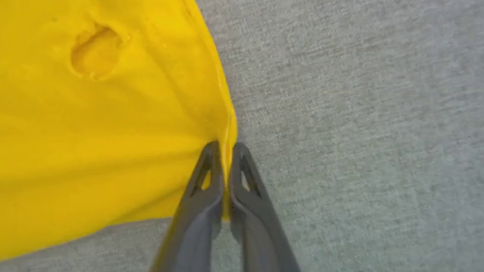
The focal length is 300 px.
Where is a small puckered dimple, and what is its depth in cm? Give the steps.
Position in the image: (95, 50)
Endpoints: (80, 74), (112, 29)
Size in the image = sqrt((112 - 80)^2 + (74 - 29)^2) = 55 px
True size ≈ 1.9 cm
Depth = focal length * true size / size in the image = 300 * 1.9 / 55 = 10.4 cm
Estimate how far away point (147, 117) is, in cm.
10.4
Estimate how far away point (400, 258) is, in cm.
9.7
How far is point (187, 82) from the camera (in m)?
0.10
